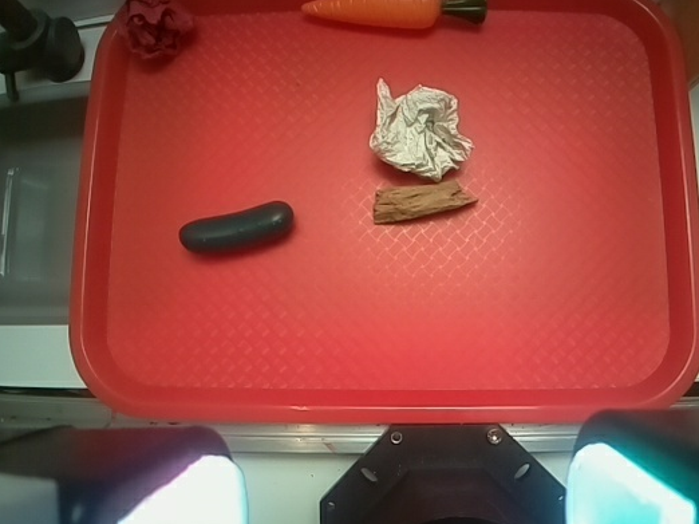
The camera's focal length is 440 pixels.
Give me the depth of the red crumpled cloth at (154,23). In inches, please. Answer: 11.2
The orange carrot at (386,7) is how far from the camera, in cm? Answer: 29.0
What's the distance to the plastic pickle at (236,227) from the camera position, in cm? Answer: 27.6
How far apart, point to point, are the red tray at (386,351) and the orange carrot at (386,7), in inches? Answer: 9.1
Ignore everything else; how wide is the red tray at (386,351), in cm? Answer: 26.3
